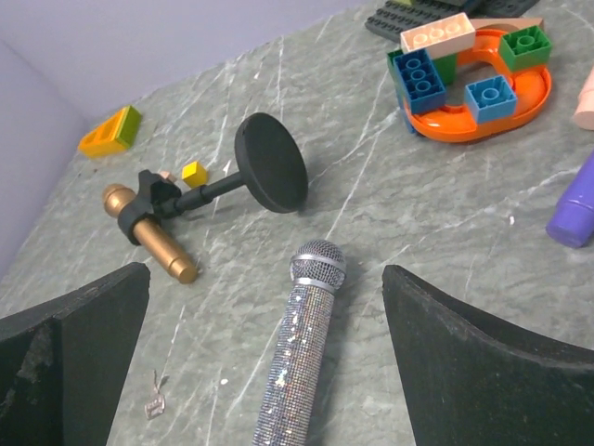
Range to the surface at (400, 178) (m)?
0.410

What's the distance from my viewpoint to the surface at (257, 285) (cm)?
42.5

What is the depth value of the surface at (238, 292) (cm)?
43.2

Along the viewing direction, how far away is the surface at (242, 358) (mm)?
385

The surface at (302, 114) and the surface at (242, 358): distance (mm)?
325

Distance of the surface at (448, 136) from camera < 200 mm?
No

